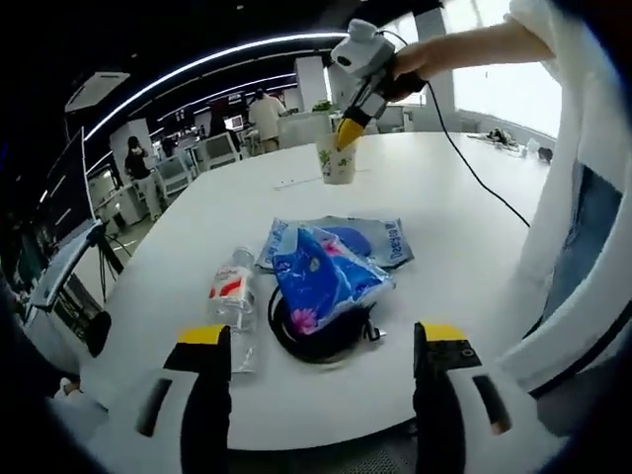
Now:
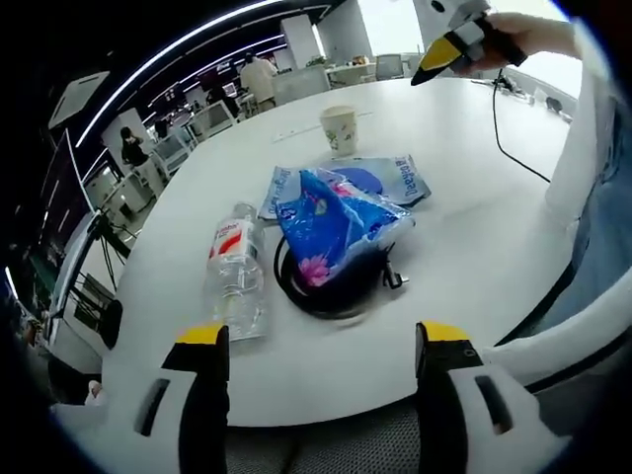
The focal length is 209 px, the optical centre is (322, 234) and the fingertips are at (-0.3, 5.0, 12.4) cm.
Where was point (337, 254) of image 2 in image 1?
[325, 309]
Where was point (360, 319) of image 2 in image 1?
[342, 364]
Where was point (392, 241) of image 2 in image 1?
[374, 301]
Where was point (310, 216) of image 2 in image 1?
[304, 272]
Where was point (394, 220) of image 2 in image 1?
[377, 283]
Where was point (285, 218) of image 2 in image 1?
[281, 270]
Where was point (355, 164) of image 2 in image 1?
[348, 224]
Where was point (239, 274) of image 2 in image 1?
[236, 315]
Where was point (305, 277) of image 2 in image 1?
[296, 326]
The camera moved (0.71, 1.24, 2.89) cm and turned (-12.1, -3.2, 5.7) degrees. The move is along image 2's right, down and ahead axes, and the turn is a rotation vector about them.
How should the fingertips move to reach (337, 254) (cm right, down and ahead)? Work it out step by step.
Same point in image 1: (325, 309)
Lens distortion: small
Without the rotation = (325, 309) rotated by (12.1, 3.2, -5.7) degrees = (341, 261)
Shift in y = 261 - 254 = 7 px, too small to triangulate
Estimated depth ≈ 16.8 cm
Right of the camera = (x - centre x) * depth / focal length = (337 - 322) * 16.8 / 209 = 1.2 cm
Down from the camera = (y - centre y) * depth / focal length = (254 - 234) * 16.8 / 209 = 1.6 cm
Offset = (right, down, depth) - fingertips = (1.2, 1.6, 16.8) - (-0.3, 5.0, 12.4) = (1.5, -3.4, 4.4) cm
Would the fingertips close on that exact spot? no
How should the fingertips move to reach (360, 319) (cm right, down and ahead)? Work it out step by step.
Same point in image 1: (342, 364)
Lens distortion: too large to triangulate
Estimated depth ≈ 16.5 cm
Right of the camera ≈ 3.3 cm
Down from the camera ≈ 7.2 cm
Offset = (right, down, depth) - fingertips = (3.3, 7.2, 16.5) - (-0.3, 5.0, 12.4) = (3.6, 2.2, 4.1) cm
Would the fingertips close on that exact spot? no
